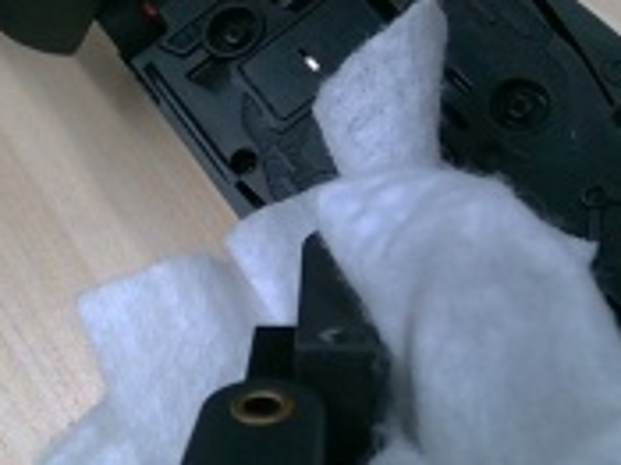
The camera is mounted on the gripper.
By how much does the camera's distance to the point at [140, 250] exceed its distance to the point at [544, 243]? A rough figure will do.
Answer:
8 centimetres
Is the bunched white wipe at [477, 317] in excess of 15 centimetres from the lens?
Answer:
no
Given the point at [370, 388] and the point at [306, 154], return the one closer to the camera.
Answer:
the point at [370, 388]
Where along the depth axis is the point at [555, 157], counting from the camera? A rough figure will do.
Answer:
10 centimetres
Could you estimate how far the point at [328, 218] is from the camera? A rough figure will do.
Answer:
9 centimetres
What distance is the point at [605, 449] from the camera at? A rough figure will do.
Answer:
6 centimetres
